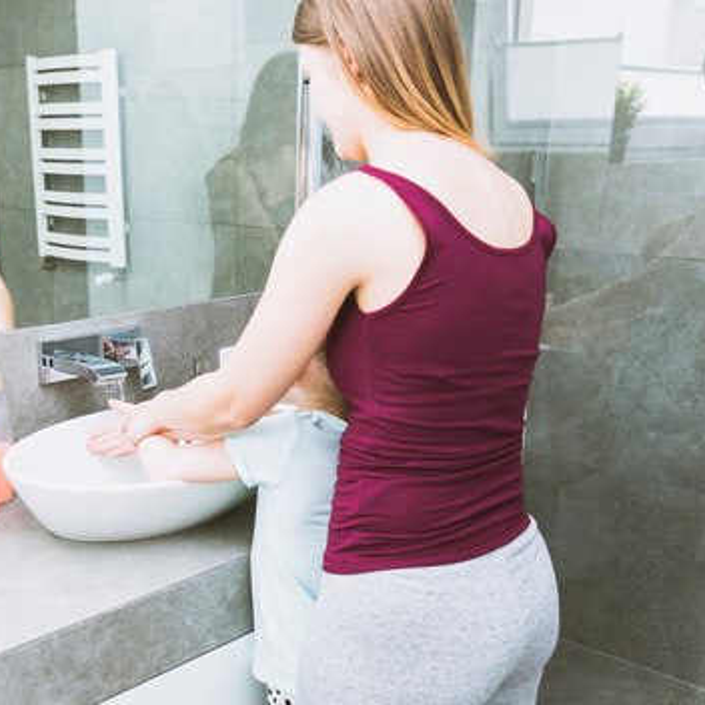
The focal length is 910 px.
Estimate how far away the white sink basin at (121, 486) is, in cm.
134.1
